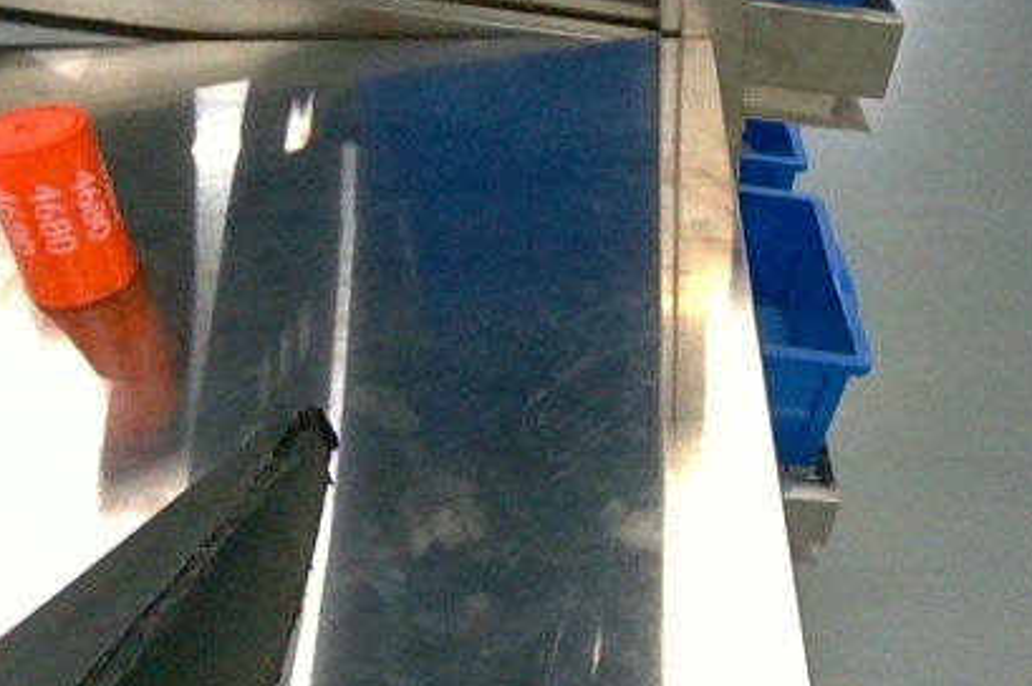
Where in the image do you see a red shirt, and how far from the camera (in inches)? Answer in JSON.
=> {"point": null, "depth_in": null}
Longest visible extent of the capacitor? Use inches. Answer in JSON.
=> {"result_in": 4}
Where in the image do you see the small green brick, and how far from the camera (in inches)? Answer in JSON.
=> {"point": null, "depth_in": null}
